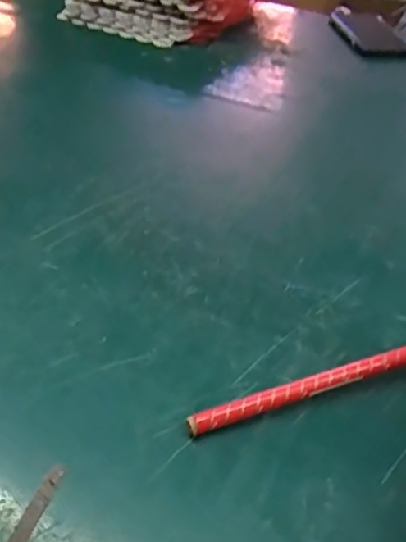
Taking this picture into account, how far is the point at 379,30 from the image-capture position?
0.85 meters

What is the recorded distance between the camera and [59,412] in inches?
12.80

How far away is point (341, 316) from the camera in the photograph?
1.312 feet

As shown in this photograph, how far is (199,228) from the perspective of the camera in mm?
474

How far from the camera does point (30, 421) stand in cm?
31.8

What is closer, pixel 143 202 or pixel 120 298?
pixel 120 298

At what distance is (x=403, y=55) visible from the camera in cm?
81.0

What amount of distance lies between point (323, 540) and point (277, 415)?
7.4cm

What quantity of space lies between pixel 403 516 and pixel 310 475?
1.97 inches

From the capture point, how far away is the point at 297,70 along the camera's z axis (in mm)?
744

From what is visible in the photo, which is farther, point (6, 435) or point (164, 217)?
point (164, 217)

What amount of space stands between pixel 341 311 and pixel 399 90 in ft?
1.41

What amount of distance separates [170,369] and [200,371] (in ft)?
0.06

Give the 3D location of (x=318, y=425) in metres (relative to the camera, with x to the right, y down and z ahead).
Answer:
(0.068, 0.090, 0.327)

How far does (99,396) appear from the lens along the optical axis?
0.34 metres

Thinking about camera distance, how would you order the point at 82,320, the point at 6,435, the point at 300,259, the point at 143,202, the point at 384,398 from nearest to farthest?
the point at 6,435
the point at 384,398
the point at 82,320
the point at 300,259
the point at 143,202

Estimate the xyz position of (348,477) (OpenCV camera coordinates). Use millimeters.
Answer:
(79, 112, 303)

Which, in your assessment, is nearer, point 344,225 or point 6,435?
point 6,435

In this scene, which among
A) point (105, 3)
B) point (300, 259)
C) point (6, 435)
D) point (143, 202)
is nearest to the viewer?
point (6, 435)

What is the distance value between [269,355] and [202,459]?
89 millimetres

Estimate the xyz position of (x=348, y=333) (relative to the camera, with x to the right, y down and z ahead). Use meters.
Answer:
(0.101, 0.043, 0.388)

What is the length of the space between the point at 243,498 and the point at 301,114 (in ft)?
1.56

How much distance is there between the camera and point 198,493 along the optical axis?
29.3 centimetres
